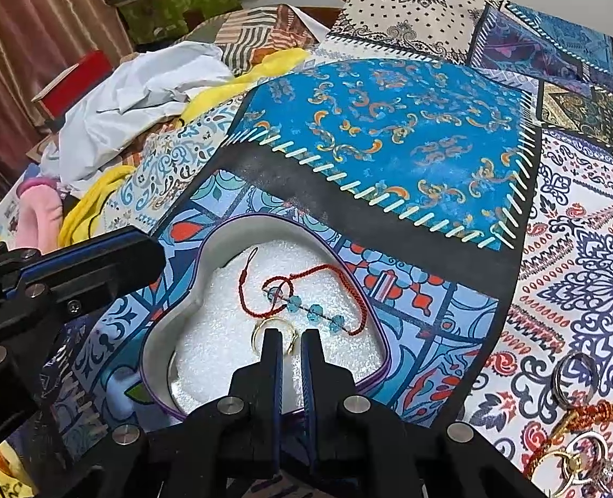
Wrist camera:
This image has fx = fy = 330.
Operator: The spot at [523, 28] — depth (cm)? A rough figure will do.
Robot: 38 cm
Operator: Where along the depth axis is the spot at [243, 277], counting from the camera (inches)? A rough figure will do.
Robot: 6 in
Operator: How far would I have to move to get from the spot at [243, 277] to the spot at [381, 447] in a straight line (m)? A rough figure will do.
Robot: 0.11 m
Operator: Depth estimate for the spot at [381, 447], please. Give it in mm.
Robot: 62 mm
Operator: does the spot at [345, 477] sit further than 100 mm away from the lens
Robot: no
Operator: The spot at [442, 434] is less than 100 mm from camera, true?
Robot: yes
